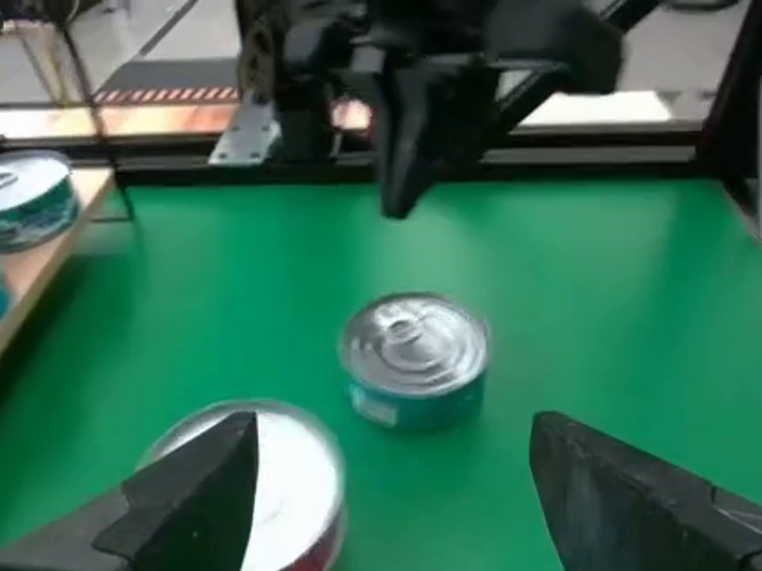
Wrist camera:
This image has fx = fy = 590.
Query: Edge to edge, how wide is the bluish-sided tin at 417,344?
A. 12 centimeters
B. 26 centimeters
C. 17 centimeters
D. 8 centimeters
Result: D.
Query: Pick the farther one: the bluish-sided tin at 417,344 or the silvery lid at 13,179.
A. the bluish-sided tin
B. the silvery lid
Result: B.
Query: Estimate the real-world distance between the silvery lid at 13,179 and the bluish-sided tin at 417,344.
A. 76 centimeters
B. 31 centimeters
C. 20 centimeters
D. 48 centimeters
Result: B.
